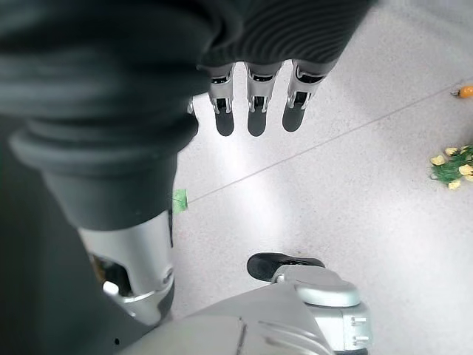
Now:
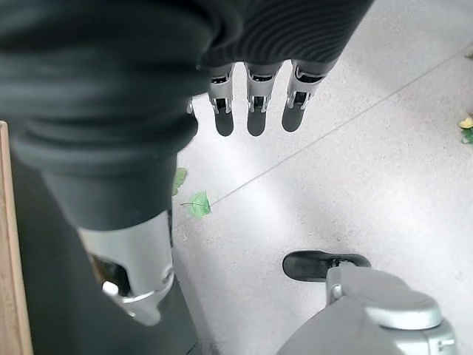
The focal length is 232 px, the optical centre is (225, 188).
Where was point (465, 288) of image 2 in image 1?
[409, 316]
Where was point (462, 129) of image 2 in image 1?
[432, 165]
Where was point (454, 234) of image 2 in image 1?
[406, 263]
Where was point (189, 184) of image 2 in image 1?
hidden
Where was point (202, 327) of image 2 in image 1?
hidden
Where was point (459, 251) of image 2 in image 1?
[408, 280]
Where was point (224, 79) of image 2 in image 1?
on the gripper
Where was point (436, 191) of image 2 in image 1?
[396, 220]
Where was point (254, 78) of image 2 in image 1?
on the gripper
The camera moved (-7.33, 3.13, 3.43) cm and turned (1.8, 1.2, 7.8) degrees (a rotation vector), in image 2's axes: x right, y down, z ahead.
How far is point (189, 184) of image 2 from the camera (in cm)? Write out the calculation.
Same point in image 1: hidden, so can't triangulate
Estimated depth ≈ 69.0 cm
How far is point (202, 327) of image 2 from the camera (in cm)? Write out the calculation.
Same point in image 1: hidden, so can't triangulate
Estimated depth ≈ 61.7 cm
